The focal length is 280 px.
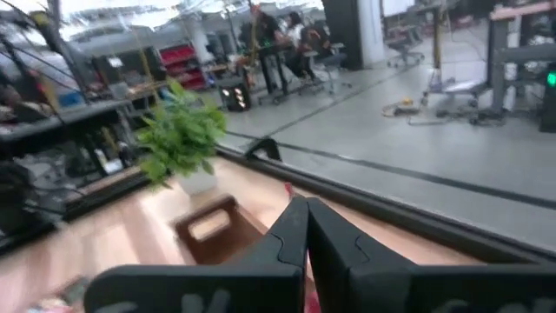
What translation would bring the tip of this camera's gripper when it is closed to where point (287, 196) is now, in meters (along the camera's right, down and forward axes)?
(0.001, 0.037, 0.307)

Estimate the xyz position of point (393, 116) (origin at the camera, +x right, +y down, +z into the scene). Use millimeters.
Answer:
(1215, -433, 2976)

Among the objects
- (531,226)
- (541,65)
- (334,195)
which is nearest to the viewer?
(334,195)

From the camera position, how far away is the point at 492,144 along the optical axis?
2009 mm

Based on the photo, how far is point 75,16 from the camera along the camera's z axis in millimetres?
3800

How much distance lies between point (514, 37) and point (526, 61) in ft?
0.747

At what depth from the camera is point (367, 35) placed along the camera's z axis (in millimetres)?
4596

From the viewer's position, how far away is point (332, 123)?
3240mm

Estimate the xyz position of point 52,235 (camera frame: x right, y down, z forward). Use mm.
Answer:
(-386, 131, 475)

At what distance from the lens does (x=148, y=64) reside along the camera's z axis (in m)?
4.174

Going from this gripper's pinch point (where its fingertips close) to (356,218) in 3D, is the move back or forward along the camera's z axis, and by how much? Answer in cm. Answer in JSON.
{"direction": "forward", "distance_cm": 22.0}

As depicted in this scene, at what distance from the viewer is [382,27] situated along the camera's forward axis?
4522 mm

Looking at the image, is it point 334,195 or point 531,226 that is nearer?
point 334,195

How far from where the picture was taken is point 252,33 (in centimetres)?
439.5

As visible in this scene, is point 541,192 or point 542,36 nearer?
point 541,192

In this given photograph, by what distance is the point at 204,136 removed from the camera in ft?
1.457

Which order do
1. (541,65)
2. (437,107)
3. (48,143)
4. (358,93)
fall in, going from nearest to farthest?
(48,143)
(541,65)
(437,107)
(358,93)

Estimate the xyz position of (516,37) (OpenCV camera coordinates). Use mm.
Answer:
(1844, -933, 2171)

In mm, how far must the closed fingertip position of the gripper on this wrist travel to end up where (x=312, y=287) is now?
134

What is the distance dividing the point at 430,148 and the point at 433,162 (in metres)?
0.238

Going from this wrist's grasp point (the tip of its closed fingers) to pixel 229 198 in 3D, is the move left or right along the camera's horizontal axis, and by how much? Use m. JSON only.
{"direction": "left", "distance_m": 0.064}

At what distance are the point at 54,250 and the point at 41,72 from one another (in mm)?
956

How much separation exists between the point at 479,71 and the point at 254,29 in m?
3.050

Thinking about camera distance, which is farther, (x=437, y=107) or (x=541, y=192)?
(x=437, y=107)

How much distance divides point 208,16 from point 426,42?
344.0cm

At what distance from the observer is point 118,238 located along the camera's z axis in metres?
0.416

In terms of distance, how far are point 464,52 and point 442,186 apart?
221.2cm
